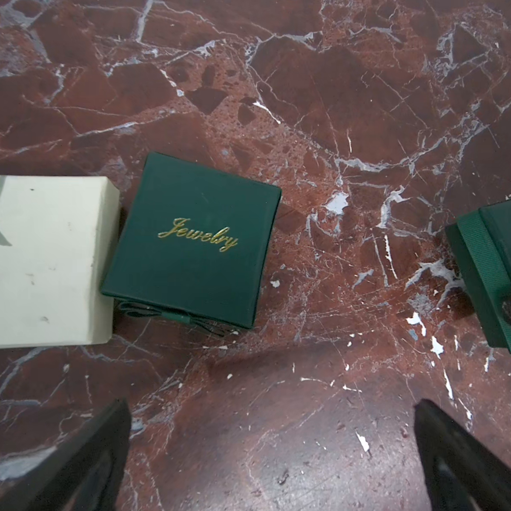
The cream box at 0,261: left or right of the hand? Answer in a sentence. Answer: The answer is left.
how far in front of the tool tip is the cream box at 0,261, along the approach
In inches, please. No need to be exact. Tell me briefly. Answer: 3 inches.
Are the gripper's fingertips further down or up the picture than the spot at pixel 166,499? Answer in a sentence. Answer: The gripper's fingertips are further up in the picture.
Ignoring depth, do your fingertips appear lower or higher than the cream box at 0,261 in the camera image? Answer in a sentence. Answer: In the camera image, the fingertips appear lower than the cream box at 0,261.
